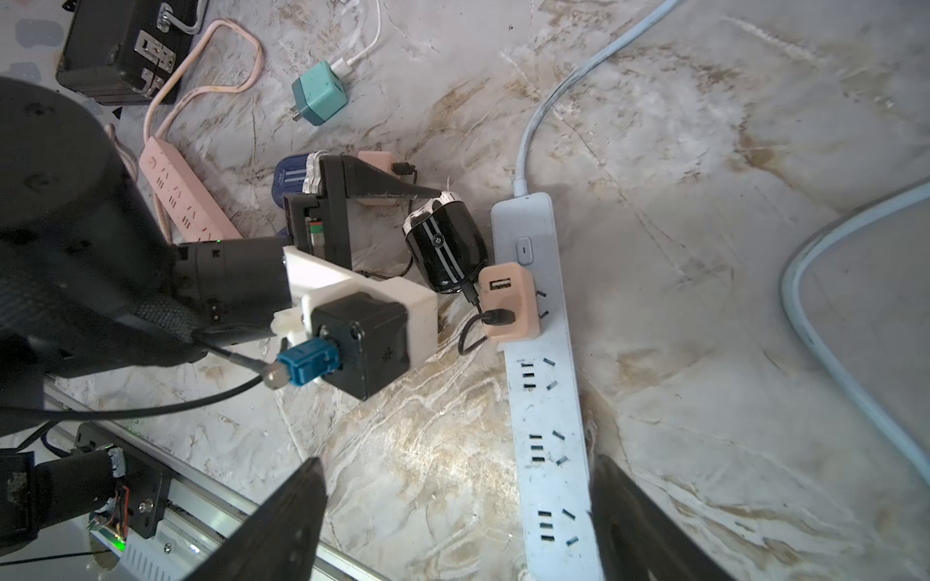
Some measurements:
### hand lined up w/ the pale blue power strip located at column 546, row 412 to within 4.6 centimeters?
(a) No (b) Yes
a

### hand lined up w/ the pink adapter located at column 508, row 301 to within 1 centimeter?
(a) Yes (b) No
b

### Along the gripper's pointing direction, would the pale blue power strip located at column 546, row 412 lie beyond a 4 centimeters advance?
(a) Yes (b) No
a

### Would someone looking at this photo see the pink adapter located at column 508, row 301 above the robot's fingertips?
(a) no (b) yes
b

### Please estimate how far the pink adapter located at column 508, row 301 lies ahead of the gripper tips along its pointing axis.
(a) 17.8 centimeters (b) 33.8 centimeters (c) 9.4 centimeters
c

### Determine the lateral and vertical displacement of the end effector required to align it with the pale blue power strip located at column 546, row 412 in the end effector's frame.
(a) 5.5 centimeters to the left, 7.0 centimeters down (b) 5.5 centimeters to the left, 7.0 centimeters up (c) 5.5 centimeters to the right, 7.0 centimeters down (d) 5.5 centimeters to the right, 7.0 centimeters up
c

